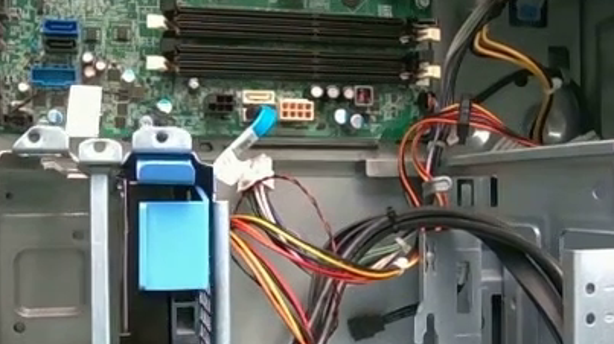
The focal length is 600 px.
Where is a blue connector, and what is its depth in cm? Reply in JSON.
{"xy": [44, 76], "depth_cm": 30.2}
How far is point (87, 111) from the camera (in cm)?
25.2
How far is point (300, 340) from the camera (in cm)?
27.0
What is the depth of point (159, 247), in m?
0.18
